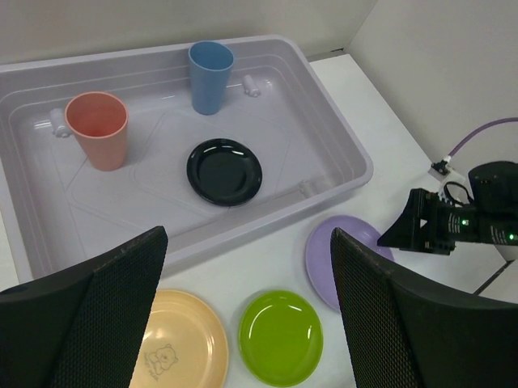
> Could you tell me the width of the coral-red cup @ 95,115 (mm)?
84 mm
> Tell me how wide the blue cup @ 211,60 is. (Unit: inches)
2.9 in
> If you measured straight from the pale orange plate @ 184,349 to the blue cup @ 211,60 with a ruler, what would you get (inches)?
21.0 in
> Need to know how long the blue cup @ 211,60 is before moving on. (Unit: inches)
5.6 in
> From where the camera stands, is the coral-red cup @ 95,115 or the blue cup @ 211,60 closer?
the coral-red cup
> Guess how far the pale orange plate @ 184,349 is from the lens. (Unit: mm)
495 mm
